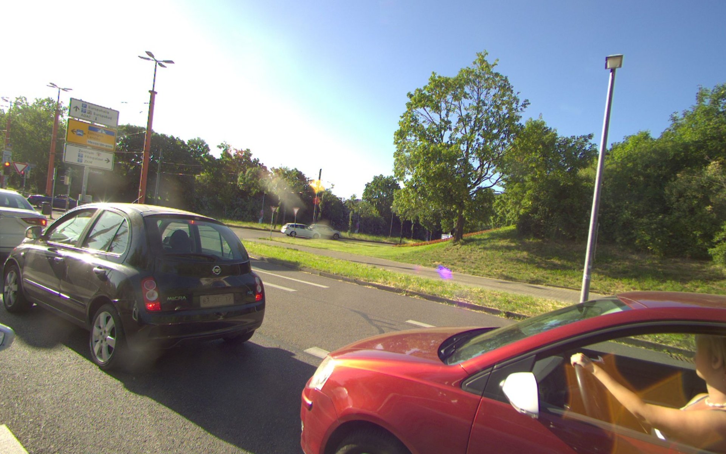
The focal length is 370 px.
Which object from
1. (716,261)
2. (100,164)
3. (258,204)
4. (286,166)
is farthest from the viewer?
(258,204)

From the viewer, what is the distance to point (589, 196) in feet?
65.2

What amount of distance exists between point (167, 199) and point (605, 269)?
7425 centimetres

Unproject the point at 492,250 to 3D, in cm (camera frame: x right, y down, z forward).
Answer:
(715, 73, 2095)

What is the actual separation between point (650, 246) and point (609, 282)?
383 cm

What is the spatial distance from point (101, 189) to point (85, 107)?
54489 mm

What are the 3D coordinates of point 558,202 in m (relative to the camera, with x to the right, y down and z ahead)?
(10.21, -1.73, 19.65)

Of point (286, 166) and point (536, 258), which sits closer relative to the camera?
point (536, 258)

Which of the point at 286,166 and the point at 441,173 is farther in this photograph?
the point at 286,166

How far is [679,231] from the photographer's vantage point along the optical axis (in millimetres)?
16699

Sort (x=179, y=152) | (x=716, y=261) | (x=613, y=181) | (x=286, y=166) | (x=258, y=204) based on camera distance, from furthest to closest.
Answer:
1. (x=258, y=204)
2. (x=179, y=152)
3. (x=286, y=166)
4. (x=613, y=181)
5. (x=716, y=261)

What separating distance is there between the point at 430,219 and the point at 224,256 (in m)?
38.9

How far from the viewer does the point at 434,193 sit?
20138 millimetres

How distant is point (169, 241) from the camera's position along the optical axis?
14.9 feet

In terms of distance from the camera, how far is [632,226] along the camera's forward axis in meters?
18.0

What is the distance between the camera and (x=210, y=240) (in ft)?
13.1

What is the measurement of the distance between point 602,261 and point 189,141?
247 ft

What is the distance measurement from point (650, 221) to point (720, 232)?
246 centimetres

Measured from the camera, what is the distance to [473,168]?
20167 mm

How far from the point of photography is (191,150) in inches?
2841

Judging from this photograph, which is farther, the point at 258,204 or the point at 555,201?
the point at 258,204

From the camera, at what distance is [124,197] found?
65.3 meters

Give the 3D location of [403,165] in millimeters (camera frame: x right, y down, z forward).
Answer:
(2386, -4212, 22944)
